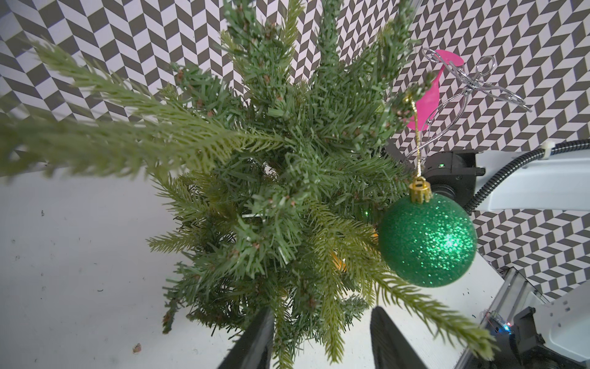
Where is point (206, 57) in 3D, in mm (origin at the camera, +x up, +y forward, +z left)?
(269, 435, 214)

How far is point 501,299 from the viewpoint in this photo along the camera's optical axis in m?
0.527

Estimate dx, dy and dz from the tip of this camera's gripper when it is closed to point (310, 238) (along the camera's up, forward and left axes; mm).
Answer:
(18, 66, -3)

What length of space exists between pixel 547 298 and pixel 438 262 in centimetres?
78.2

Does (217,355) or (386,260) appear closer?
(386,260)

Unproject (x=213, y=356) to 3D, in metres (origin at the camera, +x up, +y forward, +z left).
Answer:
(-0.232, 0.314, 0.144)

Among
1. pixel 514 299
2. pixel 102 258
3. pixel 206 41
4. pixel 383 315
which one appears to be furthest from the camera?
pixel 514 299

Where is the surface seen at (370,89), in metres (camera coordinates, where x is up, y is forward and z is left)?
(0.064, 0.136, -0.041)

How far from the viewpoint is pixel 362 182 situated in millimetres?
180

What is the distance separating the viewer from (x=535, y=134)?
50.5cm

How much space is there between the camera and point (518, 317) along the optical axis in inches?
14.11

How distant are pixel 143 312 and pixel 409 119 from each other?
43.0 centimetres

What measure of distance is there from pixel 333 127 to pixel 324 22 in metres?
0.068

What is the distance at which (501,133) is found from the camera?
1.818 ft

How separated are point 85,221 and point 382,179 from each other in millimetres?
510

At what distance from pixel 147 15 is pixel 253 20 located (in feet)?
1.320

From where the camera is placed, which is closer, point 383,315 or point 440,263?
point 383,315

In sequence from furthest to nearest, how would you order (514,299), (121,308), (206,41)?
(514,299) → (206,41) → (121,308)

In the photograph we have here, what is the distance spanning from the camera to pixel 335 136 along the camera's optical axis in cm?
13.3

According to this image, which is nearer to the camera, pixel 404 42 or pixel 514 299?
pixel 404 42

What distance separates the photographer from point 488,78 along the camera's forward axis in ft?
1.764

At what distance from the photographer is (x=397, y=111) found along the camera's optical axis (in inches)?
4.63

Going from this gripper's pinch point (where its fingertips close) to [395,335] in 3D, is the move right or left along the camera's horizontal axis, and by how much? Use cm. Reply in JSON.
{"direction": "right", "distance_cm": 3.0}

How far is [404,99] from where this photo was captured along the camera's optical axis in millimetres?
116

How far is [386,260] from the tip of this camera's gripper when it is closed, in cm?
7.4

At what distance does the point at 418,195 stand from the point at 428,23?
0.715 metres

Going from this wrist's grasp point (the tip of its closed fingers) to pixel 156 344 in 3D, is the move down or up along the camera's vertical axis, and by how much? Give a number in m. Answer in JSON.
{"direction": "down", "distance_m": 0.157}
